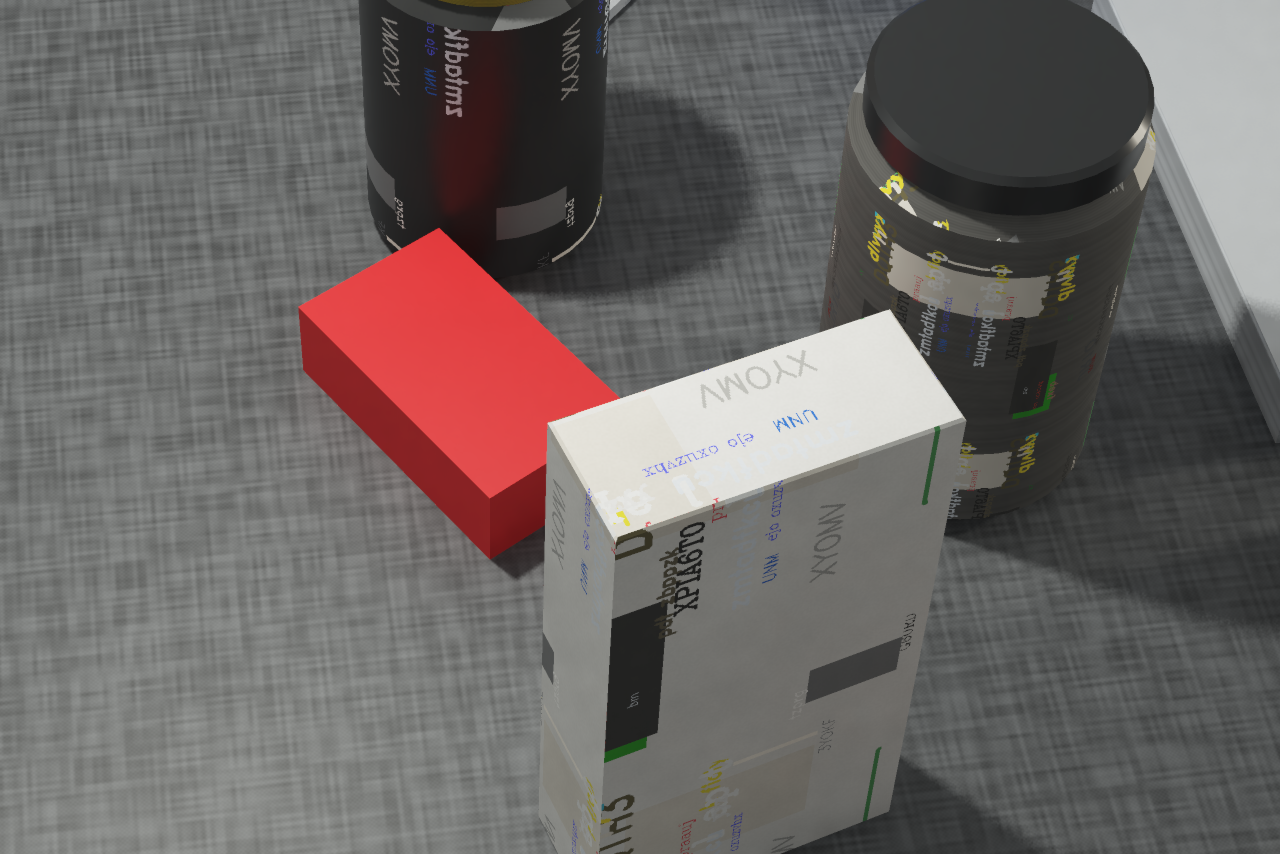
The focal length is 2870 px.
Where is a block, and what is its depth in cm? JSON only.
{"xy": [449, 383], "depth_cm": 88.3}
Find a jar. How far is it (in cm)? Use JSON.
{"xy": [997, 221], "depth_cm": 79.1}
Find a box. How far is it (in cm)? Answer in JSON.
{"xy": [741, 596], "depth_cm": 70.4}
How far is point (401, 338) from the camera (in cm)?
89.4
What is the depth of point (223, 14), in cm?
102.9
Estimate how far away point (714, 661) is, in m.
0.721
